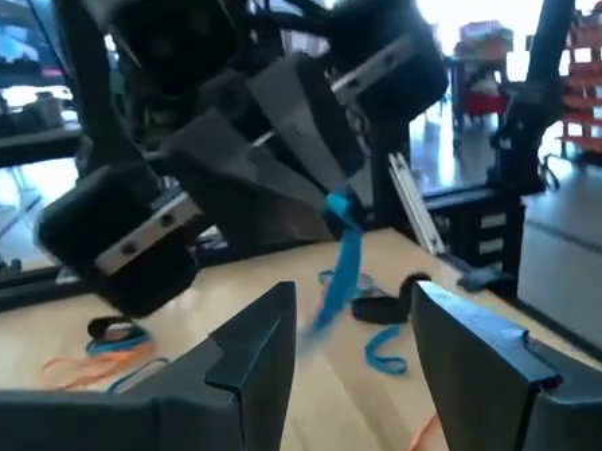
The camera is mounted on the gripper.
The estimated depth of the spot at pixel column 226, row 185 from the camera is 7 inches.
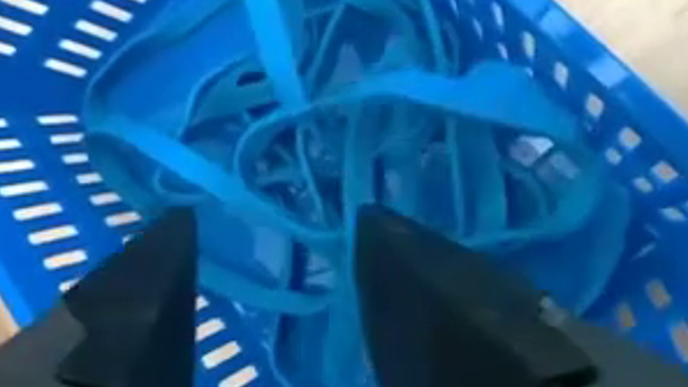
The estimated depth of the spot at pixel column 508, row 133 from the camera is 6 inches.
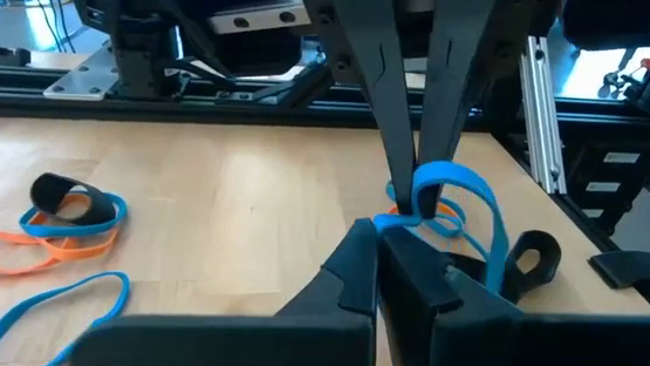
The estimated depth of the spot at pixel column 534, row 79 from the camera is 14 inches.
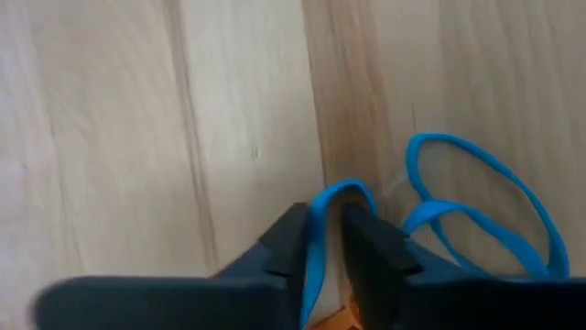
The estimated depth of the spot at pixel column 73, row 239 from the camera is 4 inches.
